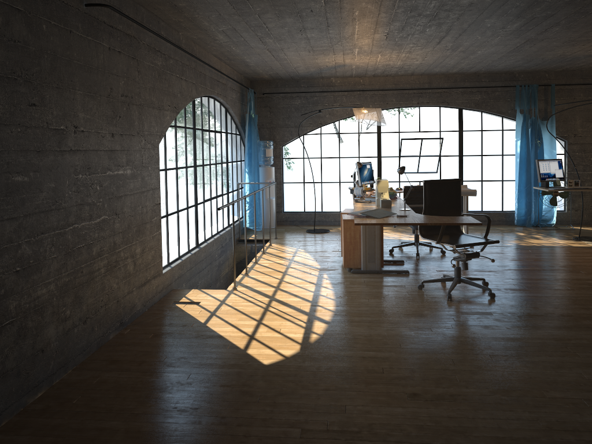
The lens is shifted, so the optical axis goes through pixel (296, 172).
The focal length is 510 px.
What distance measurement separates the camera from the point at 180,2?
4117mm

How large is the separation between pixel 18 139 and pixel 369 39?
395cm

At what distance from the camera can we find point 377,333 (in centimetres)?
362

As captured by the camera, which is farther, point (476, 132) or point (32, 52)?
point (476, 132)

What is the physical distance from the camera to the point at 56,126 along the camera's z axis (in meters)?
2.97

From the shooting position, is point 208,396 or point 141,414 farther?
point 208,396

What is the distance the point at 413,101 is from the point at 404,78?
1.34 feet

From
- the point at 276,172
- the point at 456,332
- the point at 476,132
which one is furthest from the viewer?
the point at 476,132

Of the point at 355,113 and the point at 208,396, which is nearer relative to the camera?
the point at 208,396

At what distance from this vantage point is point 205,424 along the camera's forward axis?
246cm

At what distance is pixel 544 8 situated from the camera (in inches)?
176

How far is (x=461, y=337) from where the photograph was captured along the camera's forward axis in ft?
11.6

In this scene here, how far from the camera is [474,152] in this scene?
18846 mm

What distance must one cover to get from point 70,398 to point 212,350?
0.91 metres

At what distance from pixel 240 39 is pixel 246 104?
118 inches

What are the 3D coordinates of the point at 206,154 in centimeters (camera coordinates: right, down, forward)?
(-443, -90, 2516)

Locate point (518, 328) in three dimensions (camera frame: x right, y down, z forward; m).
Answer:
(1.61, 1.12, 3.69)

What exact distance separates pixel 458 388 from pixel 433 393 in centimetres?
16

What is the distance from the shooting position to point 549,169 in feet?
22.8

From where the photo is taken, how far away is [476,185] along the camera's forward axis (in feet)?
57.9

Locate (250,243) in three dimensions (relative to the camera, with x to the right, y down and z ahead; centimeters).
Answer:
(-69, 106, 768)

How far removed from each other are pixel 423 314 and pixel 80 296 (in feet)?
8.26

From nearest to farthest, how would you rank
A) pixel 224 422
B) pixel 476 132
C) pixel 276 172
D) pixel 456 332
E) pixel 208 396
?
pixel 224 422, pixel 208 396, pixel 456 332, pixel 276 172, pixel 476 132
